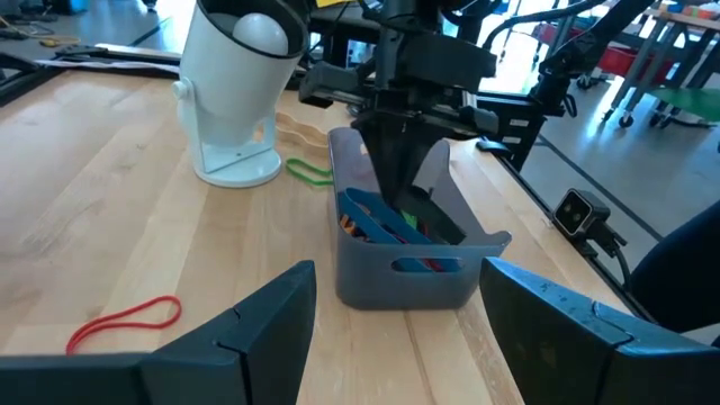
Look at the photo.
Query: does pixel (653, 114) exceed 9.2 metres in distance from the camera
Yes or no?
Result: No.
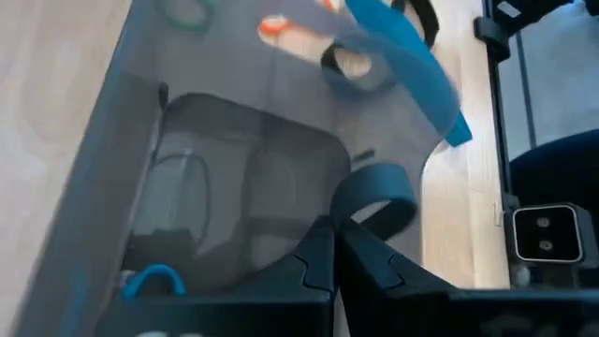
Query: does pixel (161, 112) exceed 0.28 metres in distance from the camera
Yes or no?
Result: No.
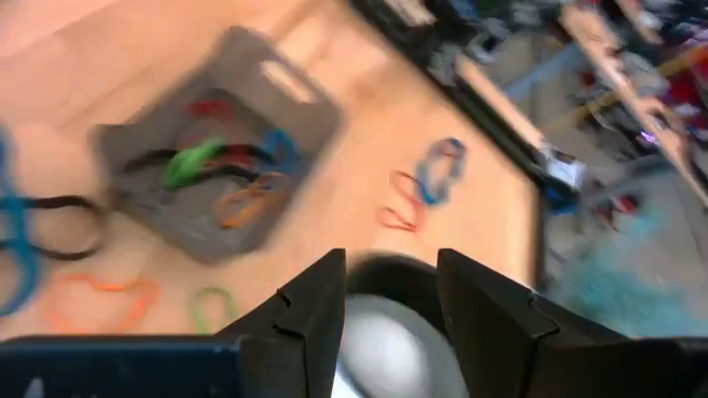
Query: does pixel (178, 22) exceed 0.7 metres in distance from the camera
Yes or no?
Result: No.
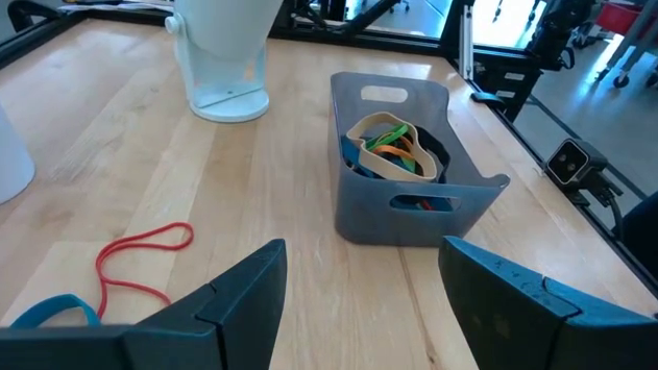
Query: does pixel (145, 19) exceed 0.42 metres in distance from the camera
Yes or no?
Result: Yes.
